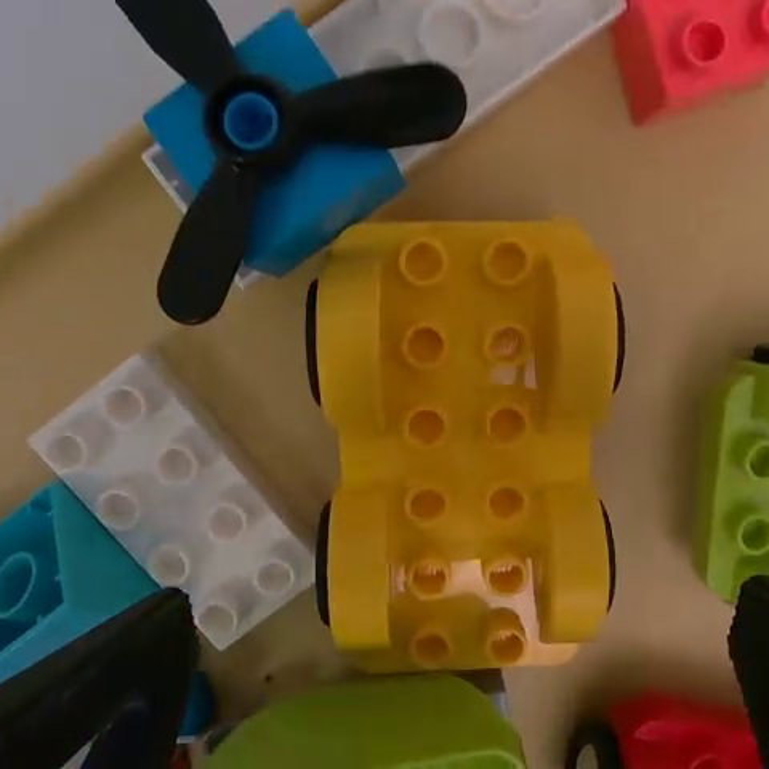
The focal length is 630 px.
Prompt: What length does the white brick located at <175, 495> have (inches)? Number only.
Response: 2.6

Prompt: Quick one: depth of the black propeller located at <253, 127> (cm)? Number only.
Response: 10.4

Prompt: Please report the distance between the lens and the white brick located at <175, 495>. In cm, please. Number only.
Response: 13.9

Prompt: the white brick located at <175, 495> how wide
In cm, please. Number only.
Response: 3.2

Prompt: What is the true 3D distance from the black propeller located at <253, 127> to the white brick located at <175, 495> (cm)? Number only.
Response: 8.1

